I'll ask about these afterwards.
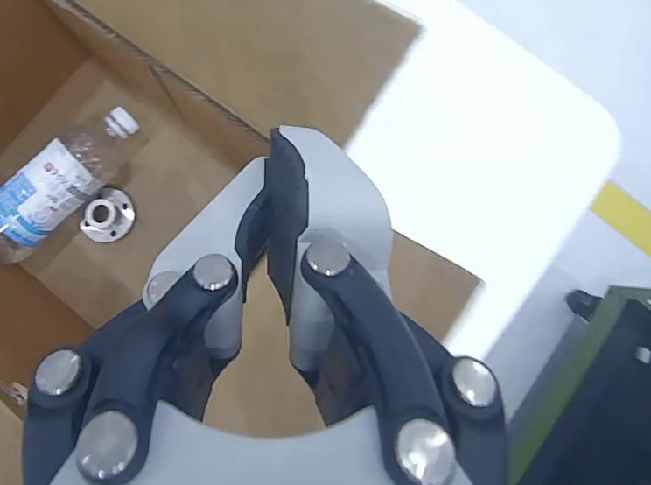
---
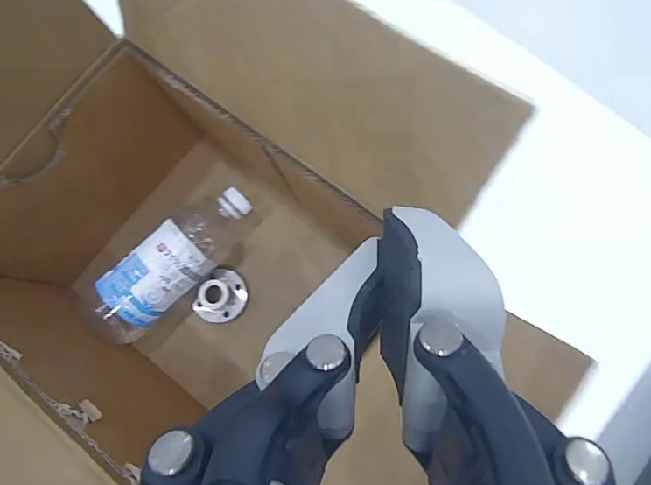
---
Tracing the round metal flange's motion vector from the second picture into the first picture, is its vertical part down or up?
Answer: Up.
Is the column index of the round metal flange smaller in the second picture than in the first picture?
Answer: No.
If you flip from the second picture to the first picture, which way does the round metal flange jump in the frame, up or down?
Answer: Up.
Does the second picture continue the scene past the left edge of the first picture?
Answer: Yes.
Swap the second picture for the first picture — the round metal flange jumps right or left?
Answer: Left.
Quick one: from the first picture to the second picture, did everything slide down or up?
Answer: Down.
